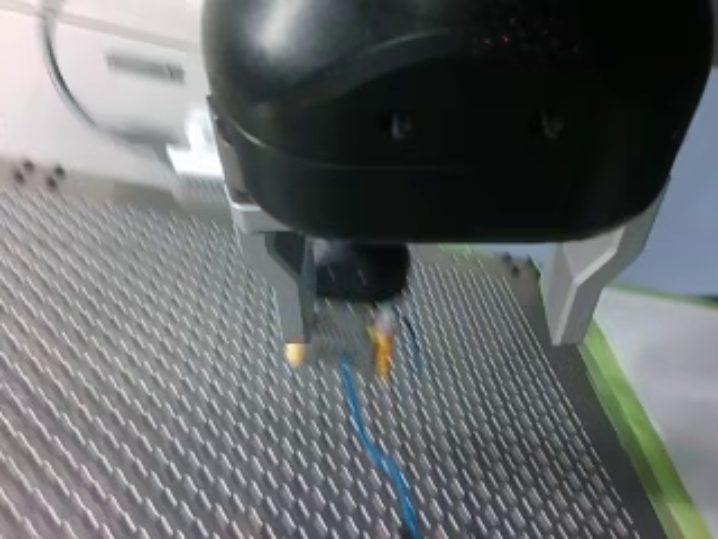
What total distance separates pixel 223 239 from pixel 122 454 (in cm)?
29.3

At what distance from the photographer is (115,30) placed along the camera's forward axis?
1.009 metres

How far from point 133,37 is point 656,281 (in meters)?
0.805

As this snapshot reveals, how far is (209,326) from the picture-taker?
1.831ft

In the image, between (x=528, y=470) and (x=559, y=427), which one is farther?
(x=559, y=427)

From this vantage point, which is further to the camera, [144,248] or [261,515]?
[144,248]

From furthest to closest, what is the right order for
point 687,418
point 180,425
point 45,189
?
1. point 45,189
2. point 687,418
3. point 180,425

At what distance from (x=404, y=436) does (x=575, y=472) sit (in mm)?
136

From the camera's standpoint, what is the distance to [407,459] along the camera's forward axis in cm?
48.3

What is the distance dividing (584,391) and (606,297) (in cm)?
22.5

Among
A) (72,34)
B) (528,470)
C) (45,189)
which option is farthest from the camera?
(72,34)

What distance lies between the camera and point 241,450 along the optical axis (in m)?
0.453

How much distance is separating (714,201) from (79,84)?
0.929m

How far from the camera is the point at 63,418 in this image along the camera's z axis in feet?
1.443

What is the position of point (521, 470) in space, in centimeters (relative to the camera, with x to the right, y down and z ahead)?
(12.1, 15.0, 50.1)

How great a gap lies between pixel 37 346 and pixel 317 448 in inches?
8.30

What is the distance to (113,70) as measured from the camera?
3.414 feet

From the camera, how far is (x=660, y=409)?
62.3 centimetres

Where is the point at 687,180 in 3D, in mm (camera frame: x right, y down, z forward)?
(464, -125, 956)

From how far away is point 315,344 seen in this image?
402 mm

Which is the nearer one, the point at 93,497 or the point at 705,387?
the point at 93,497

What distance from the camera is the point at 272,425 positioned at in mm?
479

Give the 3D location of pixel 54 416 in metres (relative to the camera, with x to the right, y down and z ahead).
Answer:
(-0.193, 0.094, 0.440)
